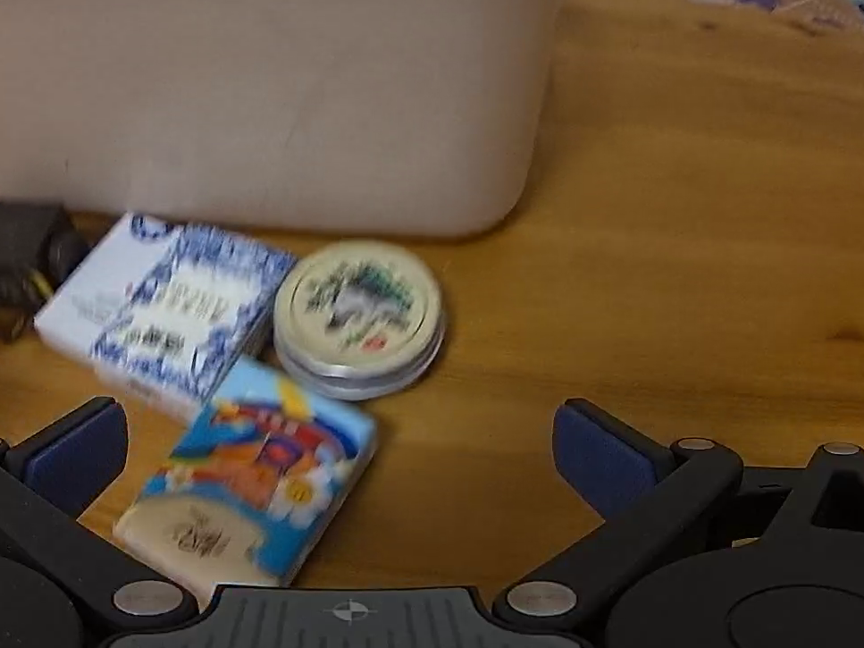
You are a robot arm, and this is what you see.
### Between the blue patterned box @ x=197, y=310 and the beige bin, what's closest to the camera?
The beige bin

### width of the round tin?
5.3 centimetres

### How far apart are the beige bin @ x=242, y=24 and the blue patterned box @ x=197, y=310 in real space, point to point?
9.1 centimetres

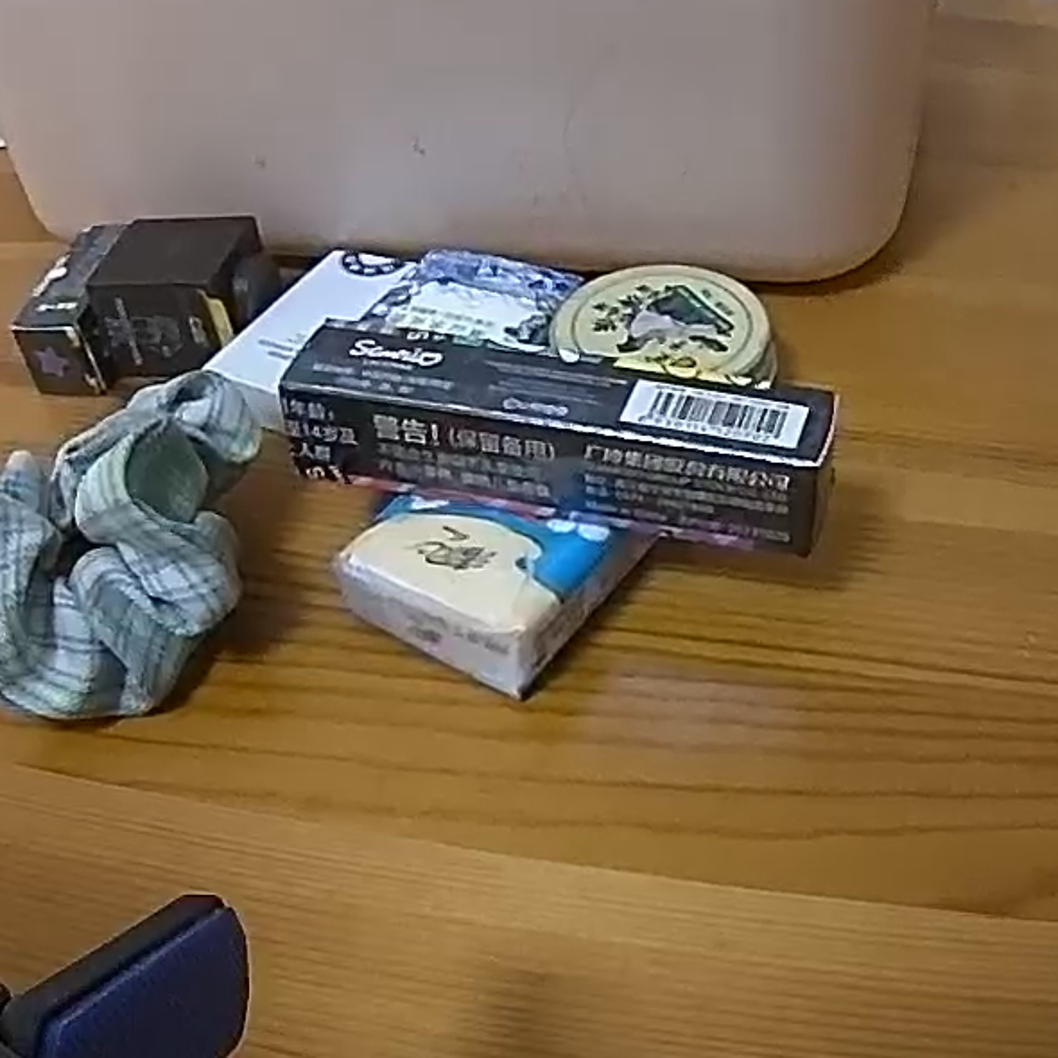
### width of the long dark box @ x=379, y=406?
2.9 centimetres

